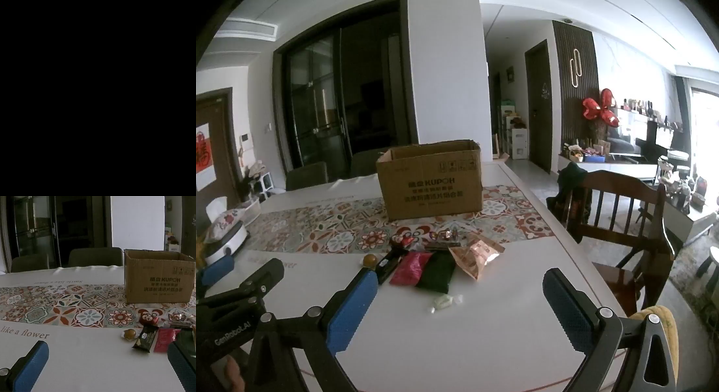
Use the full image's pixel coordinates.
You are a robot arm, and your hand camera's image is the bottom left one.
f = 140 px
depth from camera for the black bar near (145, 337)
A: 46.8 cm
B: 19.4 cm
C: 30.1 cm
C
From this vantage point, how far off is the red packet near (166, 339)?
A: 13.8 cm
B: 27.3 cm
B
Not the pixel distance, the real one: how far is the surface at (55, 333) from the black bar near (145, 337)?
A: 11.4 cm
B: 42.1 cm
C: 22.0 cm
C
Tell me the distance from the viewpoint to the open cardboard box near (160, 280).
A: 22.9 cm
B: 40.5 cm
B
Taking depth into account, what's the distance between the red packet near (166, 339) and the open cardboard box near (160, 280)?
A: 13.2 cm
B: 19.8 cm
B
